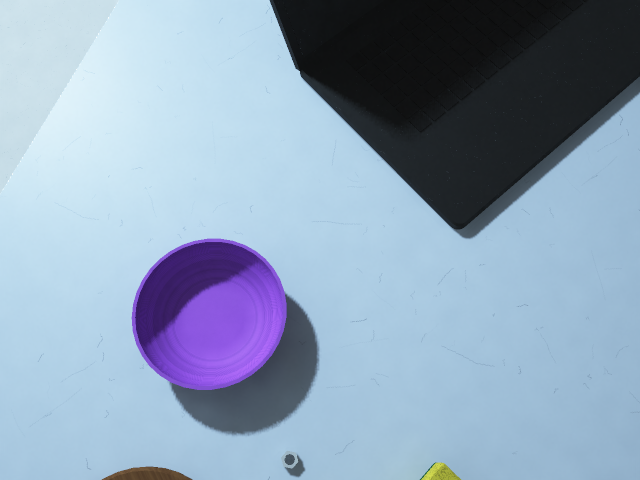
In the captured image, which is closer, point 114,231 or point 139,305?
point 139,305

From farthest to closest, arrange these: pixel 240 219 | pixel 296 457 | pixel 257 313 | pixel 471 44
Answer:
pixel 471 44, pixel 240 219, pixel 257 313, pixel 296 457

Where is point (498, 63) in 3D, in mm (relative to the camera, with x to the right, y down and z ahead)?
(185, -183, 629)

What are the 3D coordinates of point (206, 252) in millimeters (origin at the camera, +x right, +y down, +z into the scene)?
(-103, 11, 549)

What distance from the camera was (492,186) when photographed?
58.3 cm

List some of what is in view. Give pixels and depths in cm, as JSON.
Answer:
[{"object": "bowl", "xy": [209, 314], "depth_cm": 54.7}]

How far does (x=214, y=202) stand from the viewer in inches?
23.18

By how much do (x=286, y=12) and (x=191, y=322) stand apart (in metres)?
0.31

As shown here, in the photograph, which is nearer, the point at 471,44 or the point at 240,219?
the point at 240,219

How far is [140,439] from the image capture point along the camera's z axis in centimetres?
51.4

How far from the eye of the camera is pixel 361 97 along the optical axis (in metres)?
0.62

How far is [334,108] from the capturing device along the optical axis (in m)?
0.62

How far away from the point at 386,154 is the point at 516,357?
22.4cm

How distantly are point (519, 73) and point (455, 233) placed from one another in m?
0.19

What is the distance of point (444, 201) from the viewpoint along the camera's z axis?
57.7cm

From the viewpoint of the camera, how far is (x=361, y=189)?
594mm

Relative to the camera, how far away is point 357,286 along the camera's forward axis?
0.56m

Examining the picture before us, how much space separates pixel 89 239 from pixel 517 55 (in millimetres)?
470
